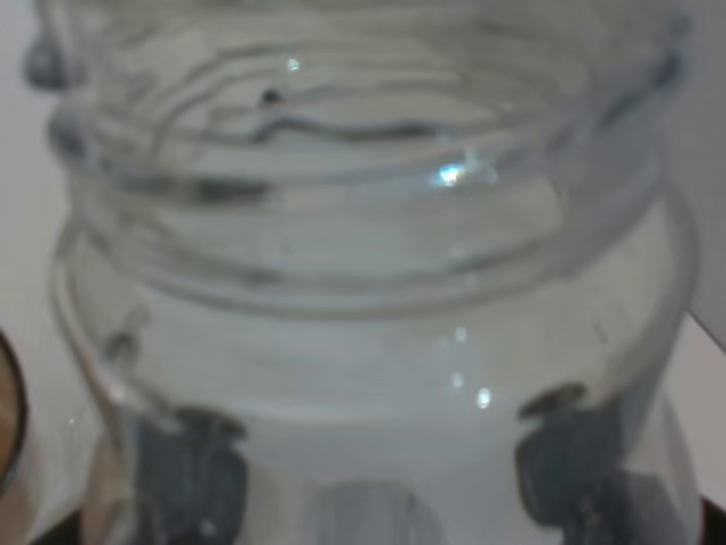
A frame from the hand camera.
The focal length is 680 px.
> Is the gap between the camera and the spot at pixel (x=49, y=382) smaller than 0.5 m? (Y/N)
Y
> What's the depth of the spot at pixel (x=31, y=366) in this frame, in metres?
About 0.238 m.
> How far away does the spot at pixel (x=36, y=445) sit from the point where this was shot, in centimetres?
Estimated at 22.8 cm.
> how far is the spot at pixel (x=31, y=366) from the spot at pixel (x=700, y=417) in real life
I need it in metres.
About 0.308 m apart.
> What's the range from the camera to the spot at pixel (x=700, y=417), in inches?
13.7 in or so.
